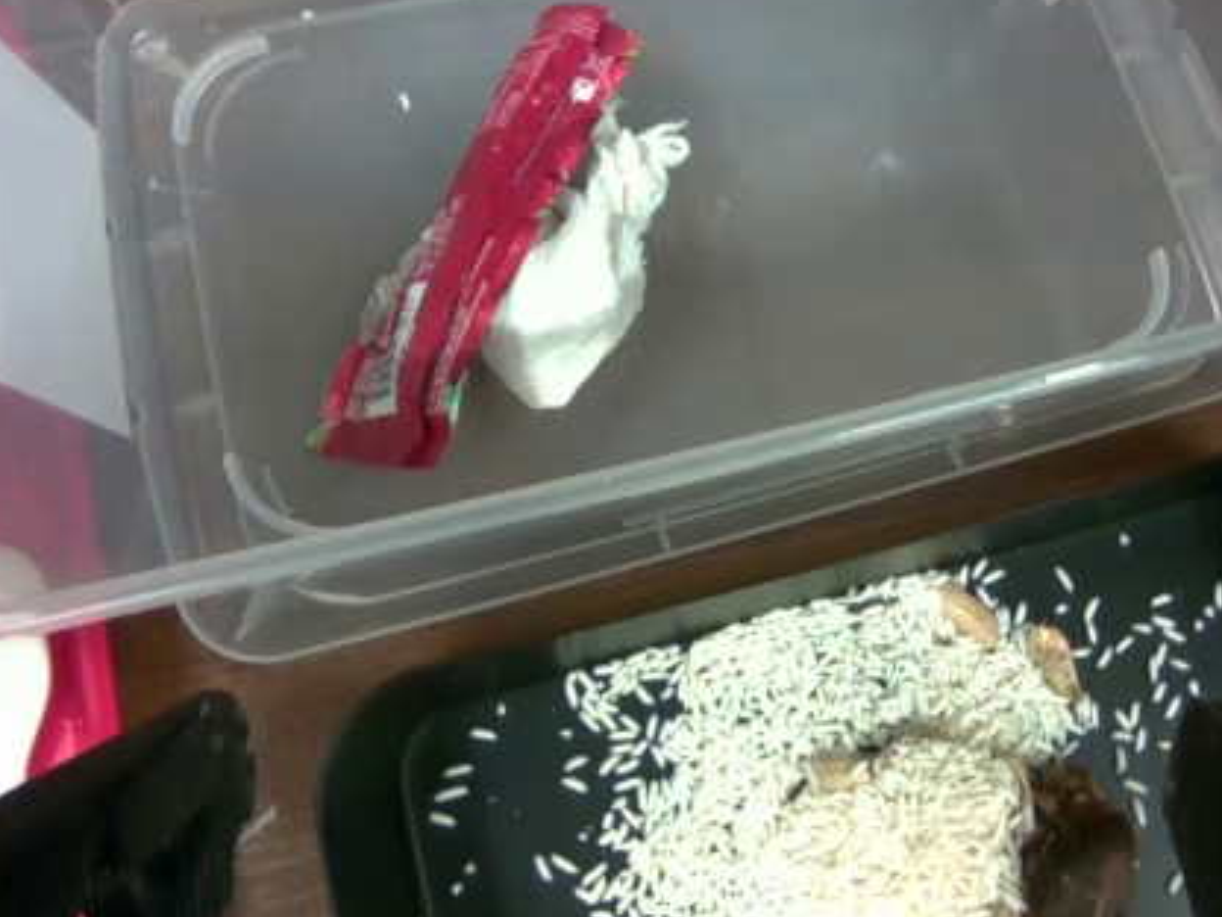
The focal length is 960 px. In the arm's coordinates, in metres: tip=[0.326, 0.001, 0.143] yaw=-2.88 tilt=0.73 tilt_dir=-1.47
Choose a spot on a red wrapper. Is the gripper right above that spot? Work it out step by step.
Red wrapper: at (427, 321)
Where the gripper would land: (620, 702)
Offset right in the image ≈ -0.049 m
Offset up in the image ≈ 0.081 m
Image right, in the arm's axes = (cos(yaw), sin(yaw)) = (cos(-2.88), sin(-2.88)) = (-0.966, -0.259)
Image up, in the arm's axes = (-sin(yaw), cos(yaw)) = (0.259, -0.966)
Move = offset right * image right + offset up * image up = -0.049 * (-0.966, -0.259) + 0.081 * (0.259, -0.966) = (0.068, -0.066) m
Target = tip + move = (0.326, 0.001) + (0.068, -0.066) = (0.394, -0.065) m
Length of the move = sqrt(0.068^2 + (-0.066)^2) = 0.095 m
Lined up (within 0.02 m)? 0.095 >= 0.02, so no
